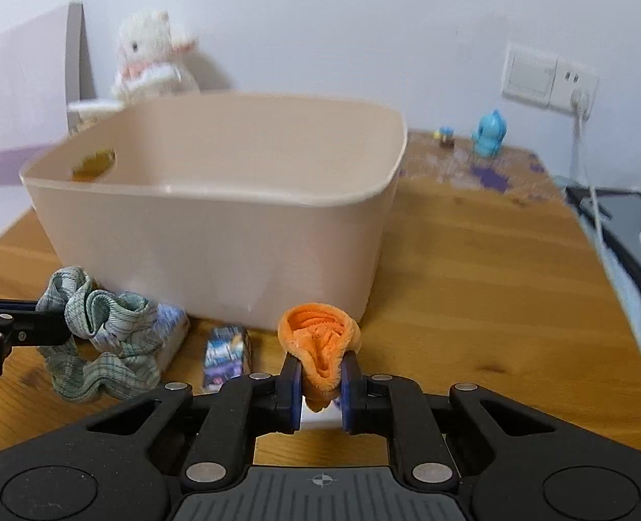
### How far from the camera would you say the small orange cloth at (321,346) is? (in m) Format: JSON
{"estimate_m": 0.139}

### In this image, which is closer: the spot at pixel (448,345) or the spot at pixel (612,45)? Format: JSON
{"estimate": "spot at pixel (448,345)"}

### So how far is the small orange cloth at (321,346) from the spot at pixel (437,84)? (in m) Format: JSON
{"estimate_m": 0.556}

### Is the spot at pixel (519,278) further away from the camera than the spot at pixel (355,20)? Format: JSON
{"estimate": false}

### Where along the depth axis is the spot at pixel (54,318), counting from the camera? (in m) Format: JSON
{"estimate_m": 0.184}

